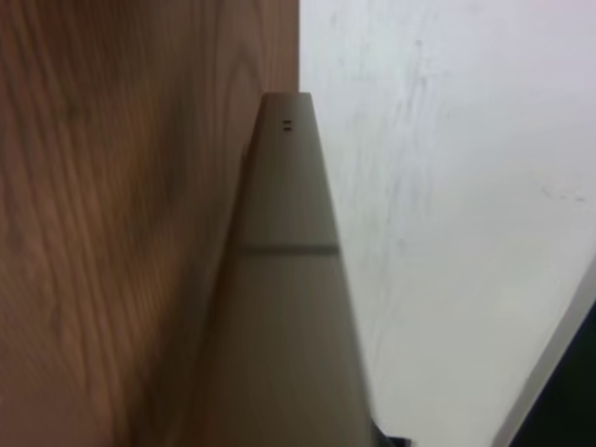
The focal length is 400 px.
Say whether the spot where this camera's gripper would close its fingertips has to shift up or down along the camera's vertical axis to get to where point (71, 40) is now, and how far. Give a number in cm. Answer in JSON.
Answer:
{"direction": "up", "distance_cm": 15.5}

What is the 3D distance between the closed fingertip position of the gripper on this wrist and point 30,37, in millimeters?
265

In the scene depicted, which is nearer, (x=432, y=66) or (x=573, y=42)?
(x=573, y=42)

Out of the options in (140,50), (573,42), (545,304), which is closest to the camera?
(140,50)

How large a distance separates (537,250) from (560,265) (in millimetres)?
30

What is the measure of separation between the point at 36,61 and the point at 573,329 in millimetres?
596

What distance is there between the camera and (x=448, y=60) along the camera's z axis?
0.385 metres

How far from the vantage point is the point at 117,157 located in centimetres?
32.2

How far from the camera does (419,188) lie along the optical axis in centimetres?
47.6

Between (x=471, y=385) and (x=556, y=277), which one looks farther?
(x=471, y=385)

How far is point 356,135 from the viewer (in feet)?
1.589

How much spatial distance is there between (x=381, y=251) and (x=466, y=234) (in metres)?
0.121

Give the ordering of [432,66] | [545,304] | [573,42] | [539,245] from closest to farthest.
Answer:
[573,42]
[432,66]
[539,245]
[545,304]

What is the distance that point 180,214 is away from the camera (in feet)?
1.325

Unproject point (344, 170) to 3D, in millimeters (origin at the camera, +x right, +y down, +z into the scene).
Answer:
(60, -68, 522)

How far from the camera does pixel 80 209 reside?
1.020 ft

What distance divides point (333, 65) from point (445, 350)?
0.431 meters

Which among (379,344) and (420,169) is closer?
(420,169)

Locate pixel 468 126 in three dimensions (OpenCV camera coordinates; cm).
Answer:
(17.2, -9.9, 40.8)

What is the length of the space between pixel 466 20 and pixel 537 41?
0.062 meters

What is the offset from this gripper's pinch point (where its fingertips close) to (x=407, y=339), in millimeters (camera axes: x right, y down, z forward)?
(172, 146, 531)

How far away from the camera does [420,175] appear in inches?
18.40

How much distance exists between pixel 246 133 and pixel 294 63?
0.106 metres

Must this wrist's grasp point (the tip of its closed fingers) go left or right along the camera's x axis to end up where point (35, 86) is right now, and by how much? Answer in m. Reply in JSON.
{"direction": "left", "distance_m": 0.167}

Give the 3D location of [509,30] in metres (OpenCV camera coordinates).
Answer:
(0.182, -0.166, 0.346)

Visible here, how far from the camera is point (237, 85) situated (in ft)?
1.334

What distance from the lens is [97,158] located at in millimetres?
308
